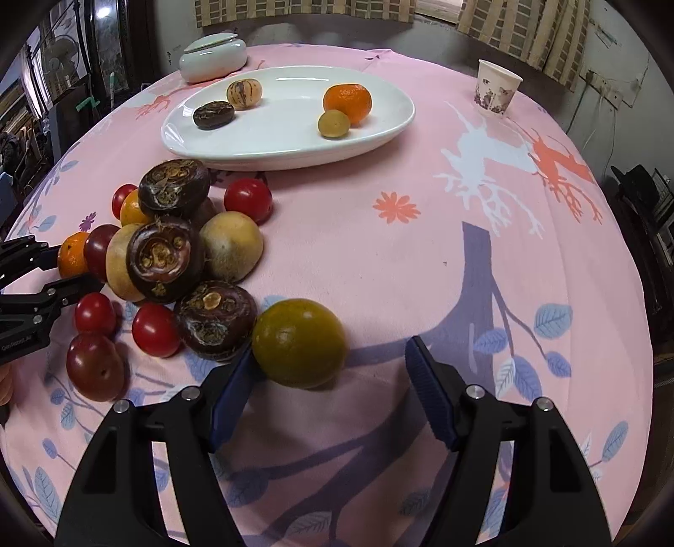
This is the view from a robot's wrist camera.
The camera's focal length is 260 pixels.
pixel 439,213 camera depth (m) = 0.17
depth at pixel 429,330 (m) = 0.13
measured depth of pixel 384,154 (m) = 0.21
